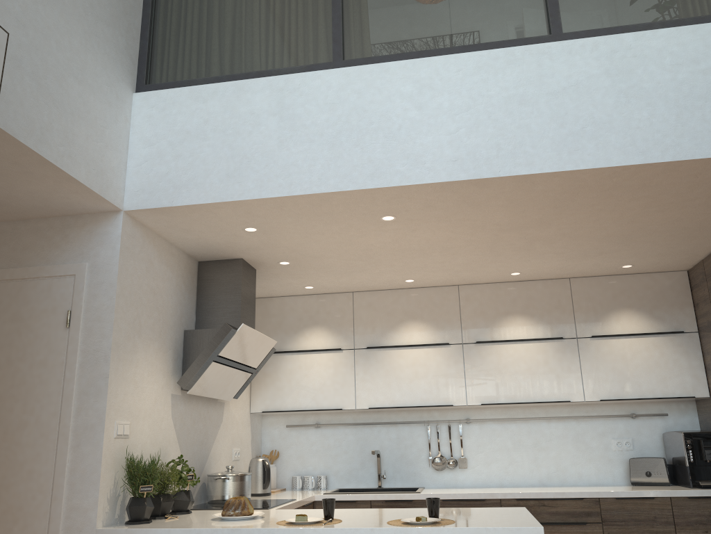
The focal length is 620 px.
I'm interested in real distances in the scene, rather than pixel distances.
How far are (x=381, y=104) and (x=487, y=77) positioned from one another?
0.55m

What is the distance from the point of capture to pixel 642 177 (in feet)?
9.81

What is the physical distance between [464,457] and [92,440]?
2952 mm

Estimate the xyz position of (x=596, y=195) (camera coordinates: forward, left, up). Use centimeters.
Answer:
(320, -125, 37)

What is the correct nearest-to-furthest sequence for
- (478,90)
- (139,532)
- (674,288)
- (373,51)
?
(139,532) → (478,90) → (373,51) → (674,288)

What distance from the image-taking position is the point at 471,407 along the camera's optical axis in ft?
15.9

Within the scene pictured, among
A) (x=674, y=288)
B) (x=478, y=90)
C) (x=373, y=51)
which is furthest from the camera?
(x=674, y=288)

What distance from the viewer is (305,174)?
3117 millimetres

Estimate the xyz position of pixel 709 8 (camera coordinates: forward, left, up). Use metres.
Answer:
(3.04, -1.75, 1.27)

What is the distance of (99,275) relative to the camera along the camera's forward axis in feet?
10.4

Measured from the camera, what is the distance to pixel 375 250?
158 inches

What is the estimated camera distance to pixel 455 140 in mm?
3029

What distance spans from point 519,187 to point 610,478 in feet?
9.17

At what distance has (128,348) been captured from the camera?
3193 millimetres

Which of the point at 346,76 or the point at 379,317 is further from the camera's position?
the point at 379,317

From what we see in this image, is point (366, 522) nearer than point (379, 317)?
Yes

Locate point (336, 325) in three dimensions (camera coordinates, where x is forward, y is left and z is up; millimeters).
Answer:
(5026, 156, -479)

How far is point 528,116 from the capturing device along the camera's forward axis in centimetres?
300

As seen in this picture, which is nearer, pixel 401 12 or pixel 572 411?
pixel 401 12

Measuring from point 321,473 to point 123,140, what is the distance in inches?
122

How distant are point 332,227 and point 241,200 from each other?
62cm

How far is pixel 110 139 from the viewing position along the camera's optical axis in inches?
125

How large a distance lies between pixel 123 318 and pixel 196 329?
28.4 inches
